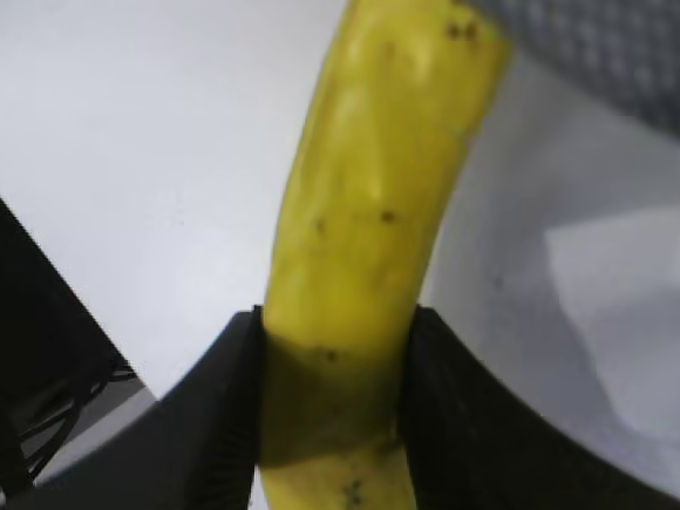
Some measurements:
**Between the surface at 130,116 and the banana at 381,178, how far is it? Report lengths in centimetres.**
11.8 cm.

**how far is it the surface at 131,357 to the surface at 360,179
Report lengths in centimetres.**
15.5 cm.

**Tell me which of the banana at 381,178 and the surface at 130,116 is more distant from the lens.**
The surface at 130,116.

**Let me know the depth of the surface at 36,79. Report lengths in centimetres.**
18.3 cm.

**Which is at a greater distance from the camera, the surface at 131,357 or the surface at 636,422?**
The surface at 131,357.

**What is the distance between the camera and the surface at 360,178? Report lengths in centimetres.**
9.4 cm.

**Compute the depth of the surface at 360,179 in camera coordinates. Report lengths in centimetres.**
9.4 cm.

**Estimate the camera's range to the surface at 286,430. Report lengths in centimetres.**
10.8 cm.

